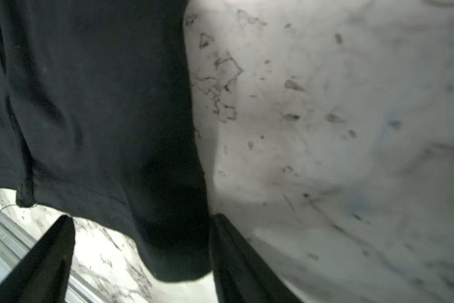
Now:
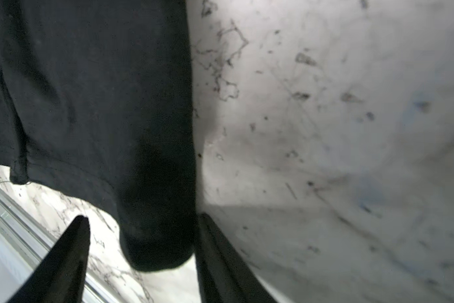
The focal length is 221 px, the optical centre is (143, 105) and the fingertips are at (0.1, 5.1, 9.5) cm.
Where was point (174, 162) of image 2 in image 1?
[183, 176]
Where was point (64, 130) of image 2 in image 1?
[71, 152]
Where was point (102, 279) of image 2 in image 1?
[109, 300]
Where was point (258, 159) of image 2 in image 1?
[257, 174]
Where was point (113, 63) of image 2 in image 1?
[121, 91]
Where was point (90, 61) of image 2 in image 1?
[96, 87]
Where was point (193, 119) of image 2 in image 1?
[195, 139]
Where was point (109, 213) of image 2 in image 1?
[119, 230]
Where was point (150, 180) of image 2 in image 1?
[160, 196]
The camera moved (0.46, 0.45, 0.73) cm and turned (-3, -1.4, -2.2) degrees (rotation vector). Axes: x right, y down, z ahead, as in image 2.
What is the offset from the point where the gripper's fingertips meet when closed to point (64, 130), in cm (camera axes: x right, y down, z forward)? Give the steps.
Same point in image 1: (71, 152)
Lens distortion: small, but non-square pixels can throw off triangulation
Estimated depth ≈ 11.6 cm
Right of the camera = (x − centre x) × depth ÷ focal length = (64 − 143) × 11.6 ÷ 221 = -4.1 cm
Down from the camera = (y − centre y) × depth ÷ focal length = (130 − 105) × 11.6 ÷ 221 = 1.3 cm
From the fingertips = (right, down, depth) − fingertips = (-4.1, 1.3, 11.6) − (0.1, 5.1, 9.5) = (-4.2, -3.8, 2.1) cm
Would closing now pinch that exact spot? no
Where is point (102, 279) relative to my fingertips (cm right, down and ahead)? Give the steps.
Same point in image 1: (109, 300)
Lens distortion: small
With the camera's turn undone = (109, 300) rotated by (3, 1.4, 2.2) degrees = (109, 278)
Parallax in x = 109 − 102 = 7 px, too small to triangulate
Estimated depth ≈ 16.0 cm
Right of the camera ≈ -3.0 cm
Down from the camera ≈ 11.8 cm
From the fingertips = (right, down, depth) − fingertips = (-3.0, 11.8, 16.0) − (0.1, 5.1, 9.5) = (-3.1, 6.7, 6.5) cm
Would closing now pinch that exact spot? no
